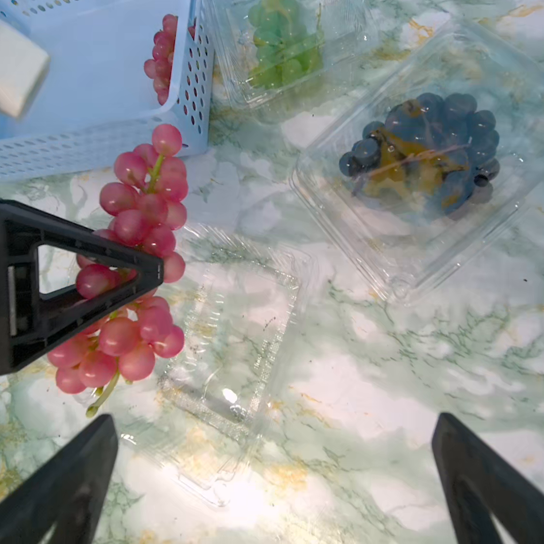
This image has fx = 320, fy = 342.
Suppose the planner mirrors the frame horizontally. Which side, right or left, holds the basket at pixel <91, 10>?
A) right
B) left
A

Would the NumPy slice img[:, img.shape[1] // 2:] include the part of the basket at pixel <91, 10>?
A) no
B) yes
A

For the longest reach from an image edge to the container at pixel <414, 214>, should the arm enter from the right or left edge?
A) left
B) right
A

